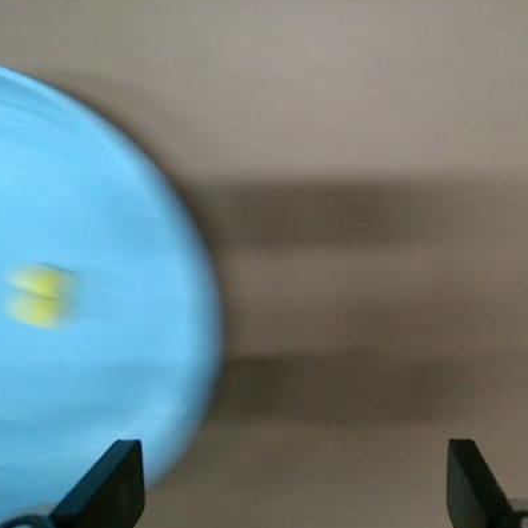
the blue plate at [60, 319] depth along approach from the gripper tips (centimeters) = 6.2
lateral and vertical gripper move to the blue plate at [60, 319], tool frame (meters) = 0.107 left, 0.029 up
